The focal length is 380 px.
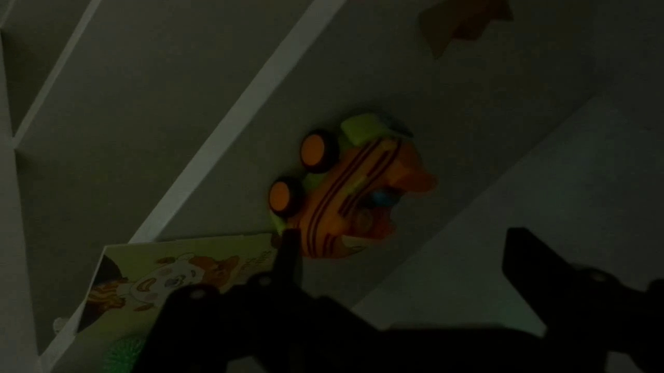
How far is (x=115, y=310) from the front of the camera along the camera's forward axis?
0.910 ft

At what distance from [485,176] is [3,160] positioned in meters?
0.570

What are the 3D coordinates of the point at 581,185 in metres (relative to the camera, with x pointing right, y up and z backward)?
(0.309, 0.005, -0.476)

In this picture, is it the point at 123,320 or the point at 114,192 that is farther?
the point at 114,192

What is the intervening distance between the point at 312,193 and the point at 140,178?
0.404 m

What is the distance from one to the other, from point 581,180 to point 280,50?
43.5cm

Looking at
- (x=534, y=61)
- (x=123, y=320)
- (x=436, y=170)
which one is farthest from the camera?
(x=436, y=170)

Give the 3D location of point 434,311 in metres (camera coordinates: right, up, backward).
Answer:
(0.146, -0.177, -0.551)

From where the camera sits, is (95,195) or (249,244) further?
(95,195)

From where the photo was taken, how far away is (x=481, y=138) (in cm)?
39.7

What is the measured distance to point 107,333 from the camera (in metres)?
0.294

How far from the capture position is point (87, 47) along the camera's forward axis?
0.405m

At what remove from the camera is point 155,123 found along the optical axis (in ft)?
1.661

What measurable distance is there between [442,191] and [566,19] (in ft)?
0.683

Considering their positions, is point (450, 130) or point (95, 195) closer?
point (450, 130)

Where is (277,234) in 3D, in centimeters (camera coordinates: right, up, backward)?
(-4.8, -3.9, -32.2)

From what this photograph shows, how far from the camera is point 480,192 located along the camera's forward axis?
0.532 metres

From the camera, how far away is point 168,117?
0.509 metres

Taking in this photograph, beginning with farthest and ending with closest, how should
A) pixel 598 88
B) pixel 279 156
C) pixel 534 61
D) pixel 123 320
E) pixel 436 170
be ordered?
pixel 598 88 > pixel 436 170 > pixel 534 61 > pixel 123 320 > pixel 279 156

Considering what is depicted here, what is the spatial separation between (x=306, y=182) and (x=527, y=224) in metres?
0.366

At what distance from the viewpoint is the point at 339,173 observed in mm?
247

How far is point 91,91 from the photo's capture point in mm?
439

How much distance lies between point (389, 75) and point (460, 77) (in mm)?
76
